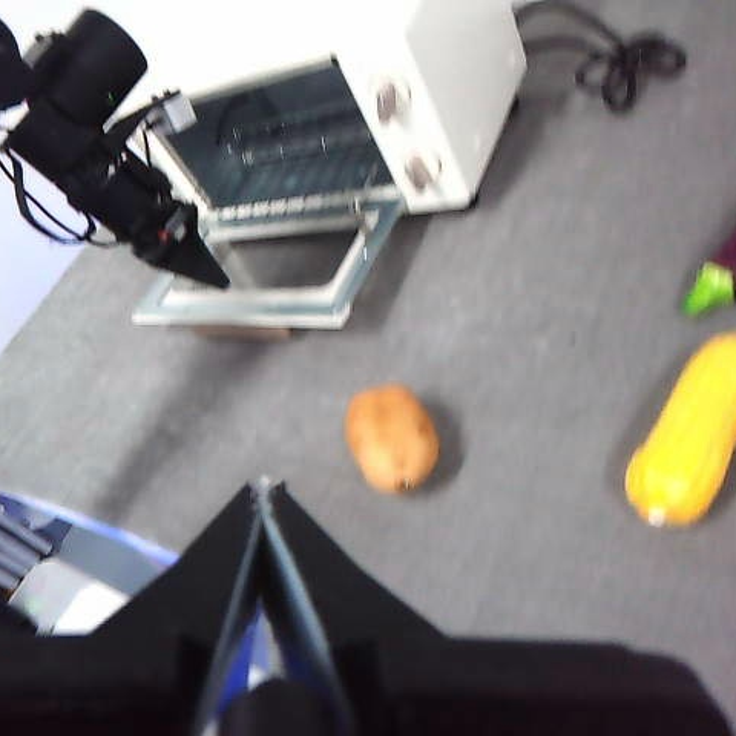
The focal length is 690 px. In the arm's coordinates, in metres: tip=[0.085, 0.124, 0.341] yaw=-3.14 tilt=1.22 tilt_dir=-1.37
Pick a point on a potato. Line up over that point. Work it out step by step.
Potato: pixel (391, 434)
Where the gripper would land: below the picture
Offset right in the picture ≈ -0.042 m
Offset up in the picture ≈ 0.239 m
Picture right, in the arm's axes = (cos(yaw), sin(yaw)) = (cos(-3.14), sin(-3.14)) = (-1.000, -0.002)
Picture up, in the arm's axes = (-sin(yaw), cos(yaw)) = (0.002, -1.000)
Move = offset right × picture right + offset up × picture up = -0.042 × (-1.000, -0.002) + 0.239 × (0.002, -1.000) = (0.042, -0.239) m
Goal = tip + move = (0.085, 0.124) + (0.042, -0.239) = (0.127, -0.115) m
Length of the move = √(0.042² + (-0.239)²) = 0.243 m
Lined up before moving (within 0.02 m)? 0.243 ≥ 0.02, so no
